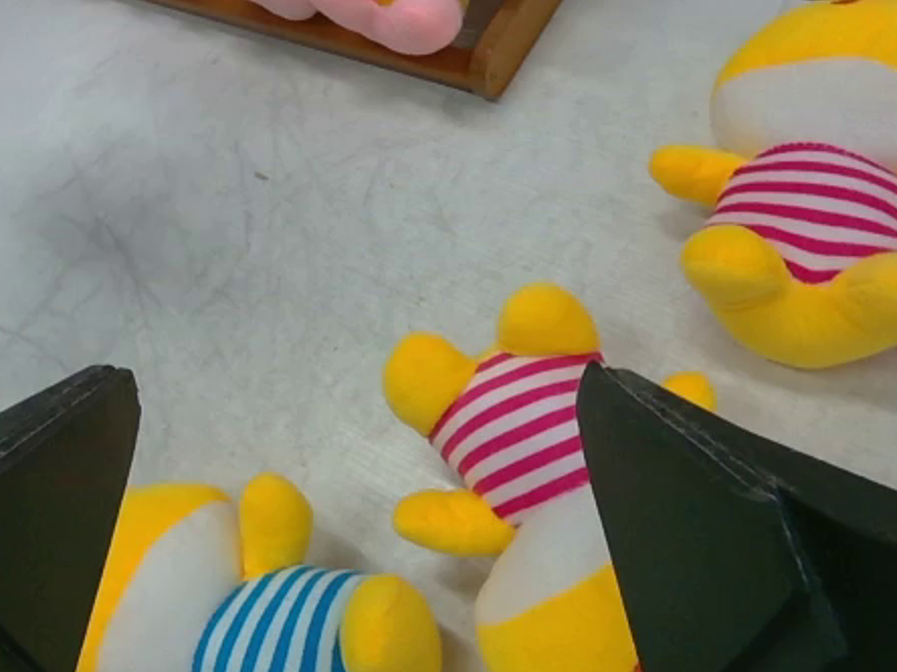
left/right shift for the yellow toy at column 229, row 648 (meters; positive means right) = -0.047
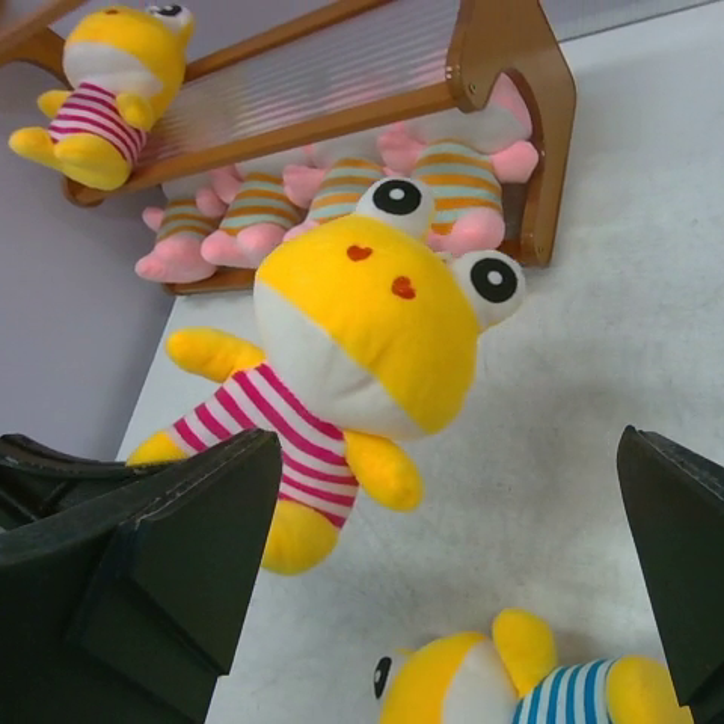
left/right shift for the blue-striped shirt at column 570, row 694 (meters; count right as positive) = 0.064
